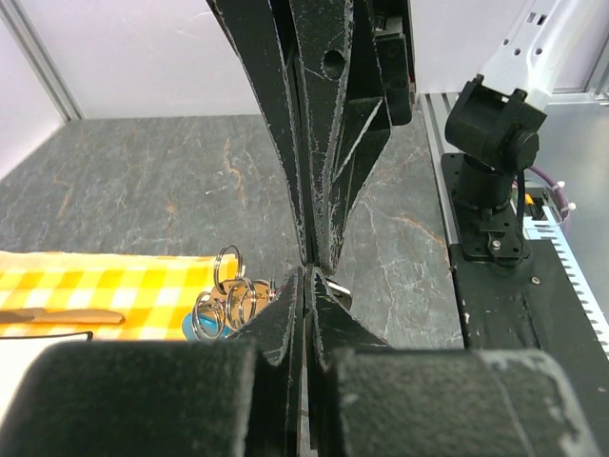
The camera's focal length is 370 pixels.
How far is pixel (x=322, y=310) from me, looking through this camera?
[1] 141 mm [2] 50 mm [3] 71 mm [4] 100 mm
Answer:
4
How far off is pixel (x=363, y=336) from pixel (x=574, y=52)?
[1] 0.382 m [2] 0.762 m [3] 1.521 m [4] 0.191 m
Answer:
2
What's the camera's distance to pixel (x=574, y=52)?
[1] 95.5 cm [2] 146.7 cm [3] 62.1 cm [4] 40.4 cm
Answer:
3
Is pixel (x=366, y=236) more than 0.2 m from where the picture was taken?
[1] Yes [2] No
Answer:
1
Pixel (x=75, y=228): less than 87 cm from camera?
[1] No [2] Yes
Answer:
2
